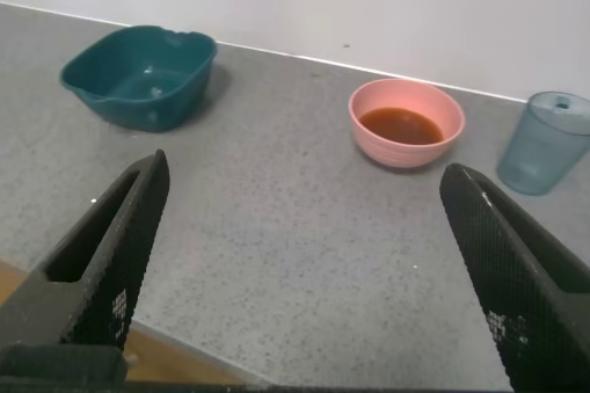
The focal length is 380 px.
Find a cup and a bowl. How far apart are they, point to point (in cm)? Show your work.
Cup: pixel (551, 142), depth ≈ 42.2 cm
Bowl: pixel (405, 147), depth ≈ 44.9 cm
Difference across the image ≈ 15.7 cm
Depth difference = 44.9 - 42.2 = 2.7 cm
Distance = √(difference across the image² + depth difference²) = √(15.7² + 2.7²) = 15.9 cm
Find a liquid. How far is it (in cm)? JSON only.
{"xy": [403, 123], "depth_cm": 55.3}
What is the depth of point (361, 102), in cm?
53.6
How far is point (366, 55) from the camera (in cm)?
67.1
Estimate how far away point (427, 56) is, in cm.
63.5
